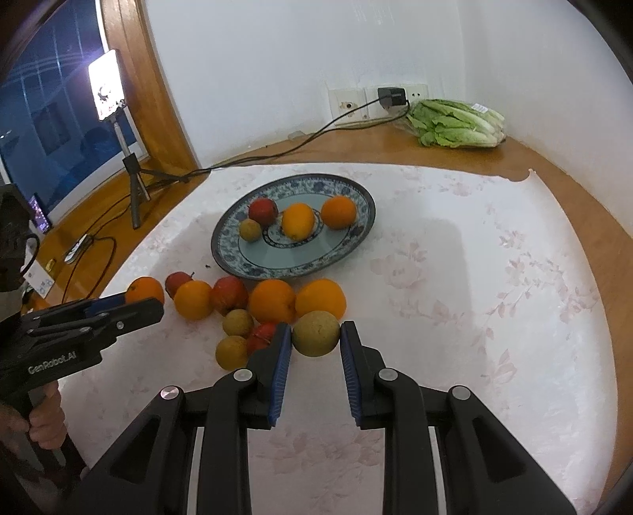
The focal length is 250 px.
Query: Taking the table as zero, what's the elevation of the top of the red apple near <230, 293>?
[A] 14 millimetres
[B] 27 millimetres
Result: B
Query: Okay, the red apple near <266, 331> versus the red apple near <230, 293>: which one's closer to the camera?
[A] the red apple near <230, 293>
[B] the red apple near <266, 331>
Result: B
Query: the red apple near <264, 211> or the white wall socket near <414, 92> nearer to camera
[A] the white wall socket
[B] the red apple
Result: B
